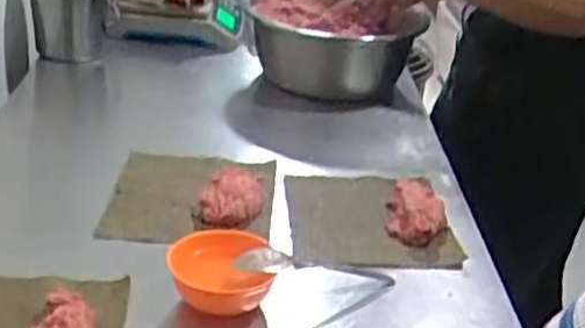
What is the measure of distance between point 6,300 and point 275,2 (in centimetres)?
65.4

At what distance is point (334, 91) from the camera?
4.165 ft

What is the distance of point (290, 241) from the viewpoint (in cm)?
95.8

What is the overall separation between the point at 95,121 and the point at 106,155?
2.11 inches

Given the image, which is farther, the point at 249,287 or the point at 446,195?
the point at 446,195

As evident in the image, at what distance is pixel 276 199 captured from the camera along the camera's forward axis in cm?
100.4

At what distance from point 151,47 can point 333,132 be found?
0.410m

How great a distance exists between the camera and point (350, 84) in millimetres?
1266

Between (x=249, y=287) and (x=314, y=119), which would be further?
(x=314, y=119)

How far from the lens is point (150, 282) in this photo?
83.4 cm

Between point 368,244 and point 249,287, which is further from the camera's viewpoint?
point 368,244

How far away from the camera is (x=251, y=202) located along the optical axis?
0.954m

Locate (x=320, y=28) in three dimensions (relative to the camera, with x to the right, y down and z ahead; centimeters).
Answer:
(4.0, -19.4, 122.0)

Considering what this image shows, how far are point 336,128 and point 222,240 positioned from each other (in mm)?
412

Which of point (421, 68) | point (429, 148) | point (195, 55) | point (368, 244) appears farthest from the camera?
point (421, 68)

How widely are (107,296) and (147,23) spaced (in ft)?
2.588

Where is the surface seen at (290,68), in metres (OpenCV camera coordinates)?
(-0.003, -0.137, 1.216)

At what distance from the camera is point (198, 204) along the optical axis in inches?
38.18

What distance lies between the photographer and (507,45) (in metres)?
1.287

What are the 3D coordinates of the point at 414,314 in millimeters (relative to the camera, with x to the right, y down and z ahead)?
(118, 145, 818)

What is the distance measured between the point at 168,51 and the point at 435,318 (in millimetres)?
768

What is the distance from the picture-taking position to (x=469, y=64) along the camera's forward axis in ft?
4.397

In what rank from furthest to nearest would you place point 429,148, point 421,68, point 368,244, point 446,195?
point 421,68 > point 429,148 > point 446,195 > point 368,244
